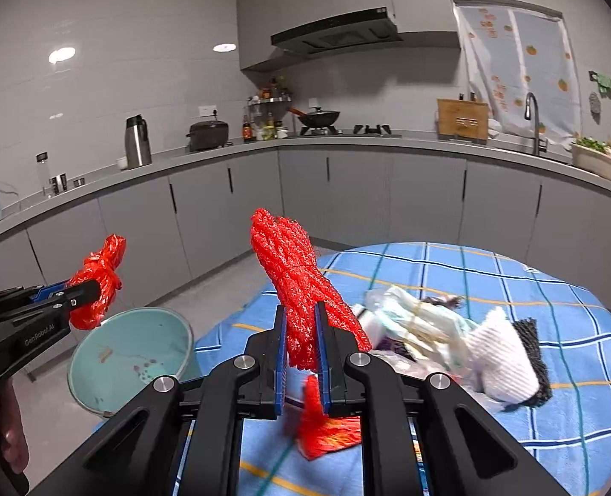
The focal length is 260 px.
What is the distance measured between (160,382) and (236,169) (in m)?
1.606

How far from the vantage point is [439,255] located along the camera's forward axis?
0.461 metres

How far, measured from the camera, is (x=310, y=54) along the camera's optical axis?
1.815 meters

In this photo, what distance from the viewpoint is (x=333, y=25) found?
1.206 meters

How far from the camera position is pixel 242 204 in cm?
164.9

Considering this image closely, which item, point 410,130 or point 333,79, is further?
point 333,79

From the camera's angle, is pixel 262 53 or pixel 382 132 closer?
pixel 382 132

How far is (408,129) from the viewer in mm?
1694

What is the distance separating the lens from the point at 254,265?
1.738m

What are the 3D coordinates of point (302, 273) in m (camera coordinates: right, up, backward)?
(-0.002, -0.013, -0.140)

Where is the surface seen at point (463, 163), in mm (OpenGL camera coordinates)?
(802, 420, -1106)

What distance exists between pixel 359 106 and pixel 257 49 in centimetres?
99.4

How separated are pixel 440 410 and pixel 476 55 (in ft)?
7.000

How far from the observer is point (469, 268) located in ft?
1.350

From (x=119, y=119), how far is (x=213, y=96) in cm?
82.3

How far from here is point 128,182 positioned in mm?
1010

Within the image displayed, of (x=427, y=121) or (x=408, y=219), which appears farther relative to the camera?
(x=427, y=121)

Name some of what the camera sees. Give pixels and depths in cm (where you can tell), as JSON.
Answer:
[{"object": "white foam net sleeve", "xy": [500, 358]}, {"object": "red-orange foil wrapper", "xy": [326, 430], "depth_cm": 17.4}, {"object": "bundled red mesh net", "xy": [296, 281]}, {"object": "round table", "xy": [513, 281], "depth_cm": 35.5}]
